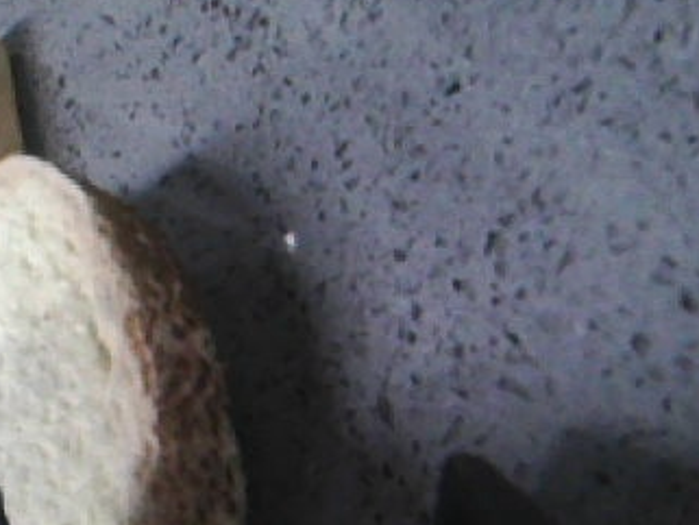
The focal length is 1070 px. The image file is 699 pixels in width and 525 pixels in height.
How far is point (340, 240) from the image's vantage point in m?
0.170

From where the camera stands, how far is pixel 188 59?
205 mm

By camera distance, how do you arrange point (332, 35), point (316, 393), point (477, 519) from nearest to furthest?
point (477, 519) → point (316, 393) → point (332, 35)

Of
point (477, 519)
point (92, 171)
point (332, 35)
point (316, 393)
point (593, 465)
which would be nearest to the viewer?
point (477, 519)

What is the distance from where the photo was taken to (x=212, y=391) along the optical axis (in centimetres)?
14.6

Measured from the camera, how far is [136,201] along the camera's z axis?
0.658 ft

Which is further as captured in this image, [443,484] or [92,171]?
[92,171]

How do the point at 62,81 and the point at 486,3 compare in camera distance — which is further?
the point at 62,81

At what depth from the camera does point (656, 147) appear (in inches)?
5.76

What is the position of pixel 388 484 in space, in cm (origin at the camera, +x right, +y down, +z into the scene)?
(0.5, 3.1, 15.2)

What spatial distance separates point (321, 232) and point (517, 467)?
51 millimetres

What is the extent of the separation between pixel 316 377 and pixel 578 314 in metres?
0.041

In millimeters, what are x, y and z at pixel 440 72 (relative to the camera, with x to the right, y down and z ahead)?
(14, -29, 170)

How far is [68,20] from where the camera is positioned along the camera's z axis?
0.761 ft

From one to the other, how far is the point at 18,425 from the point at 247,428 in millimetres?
37

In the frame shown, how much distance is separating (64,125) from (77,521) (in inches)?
4.23

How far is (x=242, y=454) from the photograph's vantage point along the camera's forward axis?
0.168 metres

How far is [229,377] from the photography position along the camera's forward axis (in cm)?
17.4

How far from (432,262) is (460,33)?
3.7 centimetres

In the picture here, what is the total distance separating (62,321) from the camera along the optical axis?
0.495 feet

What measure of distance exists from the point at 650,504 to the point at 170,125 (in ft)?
0.366

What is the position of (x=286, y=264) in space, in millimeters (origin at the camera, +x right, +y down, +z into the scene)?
(-10, 0, 175)
